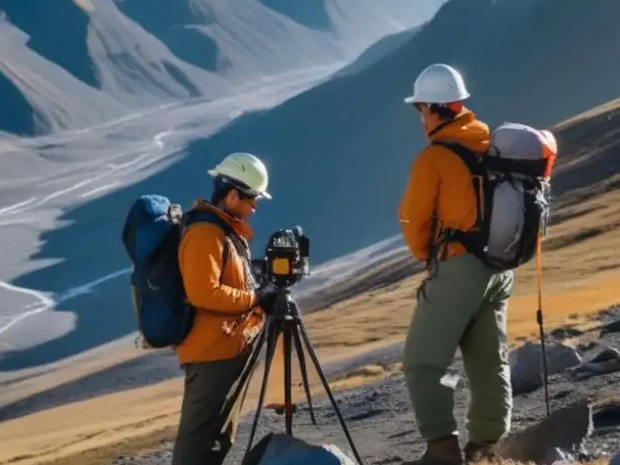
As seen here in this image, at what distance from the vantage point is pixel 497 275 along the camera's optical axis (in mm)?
10007

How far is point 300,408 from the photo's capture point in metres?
21.6

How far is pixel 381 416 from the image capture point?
18.2 m

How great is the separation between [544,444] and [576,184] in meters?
68.6

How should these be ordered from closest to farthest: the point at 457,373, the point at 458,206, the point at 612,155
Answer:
the point at 458,206 → the point at 457,373 → the point at 612,155

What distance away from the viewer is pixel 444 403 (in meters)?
9.96

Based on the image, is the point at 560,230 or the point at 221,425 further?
the point at 560,230

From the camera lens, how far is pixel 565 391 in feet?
47.0

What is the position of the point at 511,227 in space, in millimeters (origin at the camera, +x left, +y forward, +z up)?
(-1777, 9528, 48)

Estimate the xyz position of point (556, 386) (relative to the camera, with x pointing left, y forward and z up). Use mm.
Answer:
(-3362, 14885, -2107)

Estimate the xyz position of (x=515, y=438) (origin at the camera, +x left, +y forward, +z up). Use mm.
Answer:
(-1937, 10285, -1950)

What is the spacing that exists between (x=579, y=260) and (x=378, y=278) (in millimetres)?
29699

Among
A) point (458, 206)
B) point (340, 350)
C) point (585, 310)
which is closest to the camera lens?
point (458, 206)

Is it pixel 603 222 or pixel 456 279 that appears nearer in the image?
pixel 456 279

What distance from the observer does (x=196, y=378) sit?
10.5 m

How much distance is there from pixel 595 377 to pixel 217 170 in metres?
7.36

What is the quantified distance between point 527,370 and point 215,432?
6542 millimetres

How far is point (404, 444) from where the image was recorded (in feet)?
48.4

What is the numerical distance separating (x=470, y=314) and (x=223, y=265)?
7.60 ft

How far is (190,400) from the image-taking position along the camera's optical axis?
1061cm

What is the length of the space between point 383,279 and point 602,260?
29.6 meters

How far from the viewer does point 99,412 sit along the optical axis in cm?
4398

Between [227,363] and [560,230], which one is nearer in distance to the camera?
[227,363]
